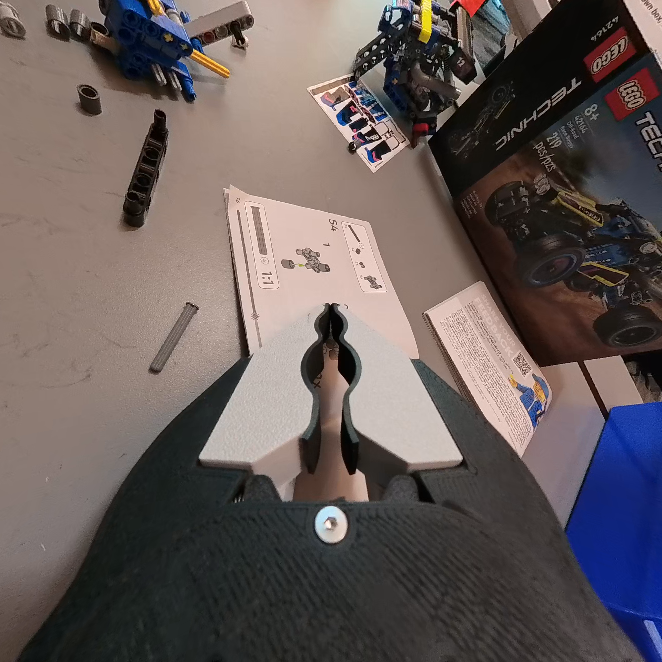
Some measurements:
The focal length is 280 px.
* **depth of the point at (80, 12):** 128 mm
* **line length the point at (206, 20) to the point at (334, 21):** 175 mm
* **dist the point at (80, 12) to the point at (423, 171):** 252 mm
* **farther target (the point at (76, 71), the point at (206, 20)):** The point at (206, 20)
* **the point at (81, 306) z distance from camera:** 105 mm
